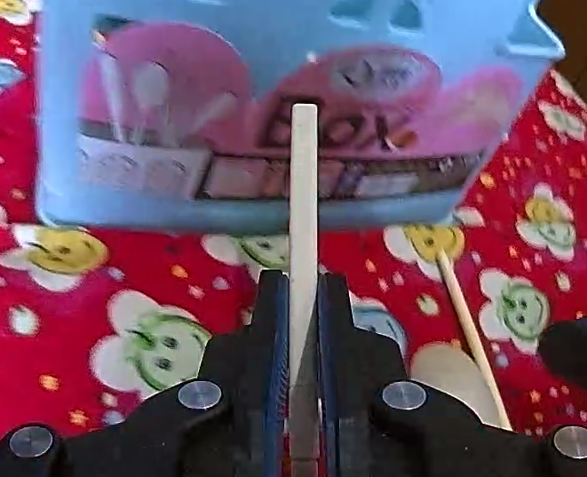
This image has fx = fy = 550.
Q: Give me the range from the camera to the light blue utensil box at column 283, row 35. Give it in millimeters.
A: 143 mm
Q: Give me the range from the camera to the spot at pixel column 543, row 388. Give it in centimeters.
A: 20.4 cm
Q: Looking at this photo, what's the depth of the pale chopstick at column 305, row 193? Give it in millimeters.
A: 129 mm
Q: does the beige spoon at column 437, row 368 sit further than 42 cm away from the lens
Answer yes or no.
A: no
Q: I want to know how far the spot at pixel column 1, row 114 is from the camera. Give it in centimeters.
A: 21.6 cm
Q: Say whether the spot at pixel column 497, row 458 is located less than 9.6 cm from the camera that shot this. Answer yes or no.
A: yes
